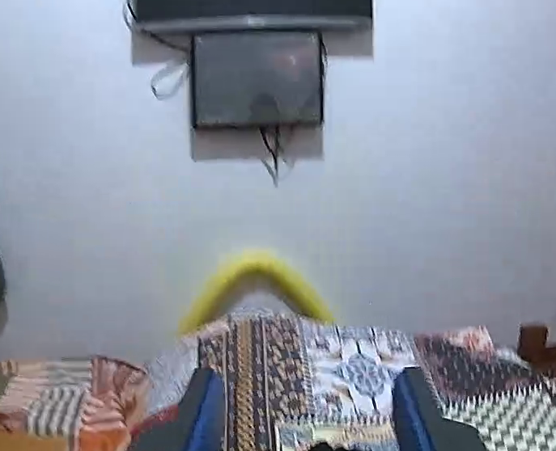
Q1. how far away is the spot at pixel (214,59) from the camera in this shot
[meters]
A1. About 1.434m

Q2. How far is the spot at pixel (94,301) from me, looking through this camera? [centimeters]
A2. About 159.7cm

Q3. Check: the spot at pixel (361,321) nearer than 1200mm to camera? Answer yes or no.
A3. No

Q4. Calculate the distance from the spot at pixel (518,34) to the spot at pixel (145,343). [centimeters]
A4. About 173.4cm

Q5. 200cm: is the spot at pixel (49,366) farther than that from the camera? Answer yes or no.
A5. No

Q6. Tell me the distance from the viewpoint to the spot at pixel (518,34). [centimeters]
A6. About 157.3cm

